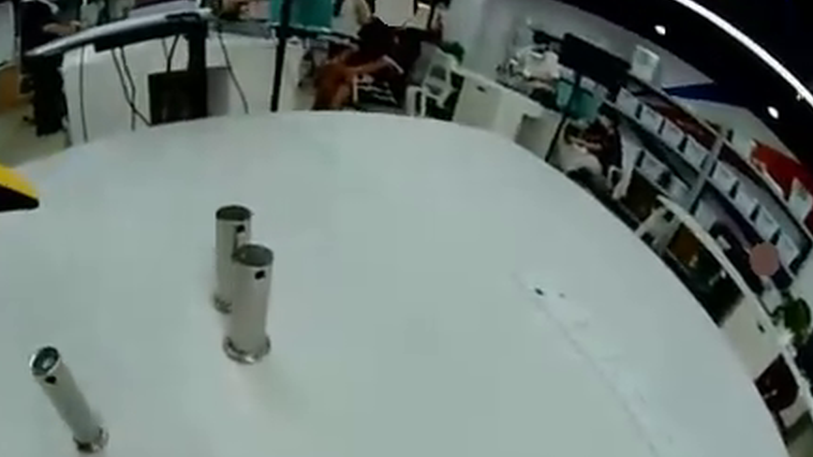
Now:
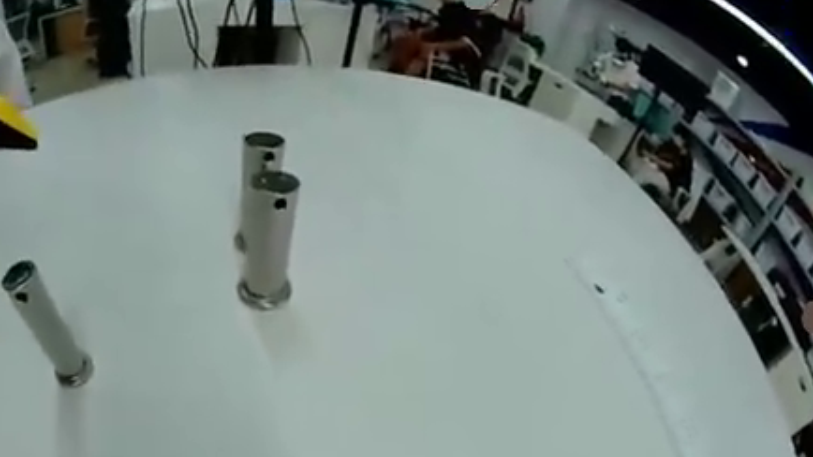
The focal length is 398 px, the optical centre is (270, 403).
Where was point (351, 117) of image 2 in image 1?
[295, 164]
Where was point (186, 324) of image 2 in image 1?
[184, 385]
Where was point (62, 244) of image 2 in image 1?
[53, 320]
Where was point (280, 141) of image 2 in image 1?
[248, 214]
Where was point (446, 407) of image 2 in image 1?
[418, 423]
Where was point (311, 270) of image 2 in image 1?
[284, 322]
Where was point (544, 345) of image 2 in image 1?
[496, 353]
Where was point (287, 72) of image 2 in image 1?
[229, 123]
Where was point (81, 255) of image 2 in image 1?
[74, 330]
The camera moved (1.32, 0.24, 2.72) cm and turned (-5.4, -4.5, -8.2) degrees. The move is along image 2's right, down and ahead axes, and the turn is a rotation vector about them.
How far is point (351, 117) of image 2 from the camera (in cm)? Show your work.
Same point in image 1: (295, 164)
Lens distortion: too large to triangulate
Depth ≈ 31.9 cm
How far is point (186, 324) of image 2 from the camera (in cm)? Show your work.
Same point in image 1: (184, 385)
Lens distortion: small
Without the rotation = (184, 385) rotated by (5.4, 4.5, 8.2) degrees = (222, 338)
Disparity in x = 222 − 186 = 36 px
Pixels from centre = 222 − 270 = -48 px
Depth = (focal length × move right − pixels from centre × move ahead) ÷ disparity = (398 × 1.32 − (-48) × 2.72) ÷ 36 = (525.36 − (-130.56)) ÷ 36 = 655.92 ÷ 36 = 18.2 cm
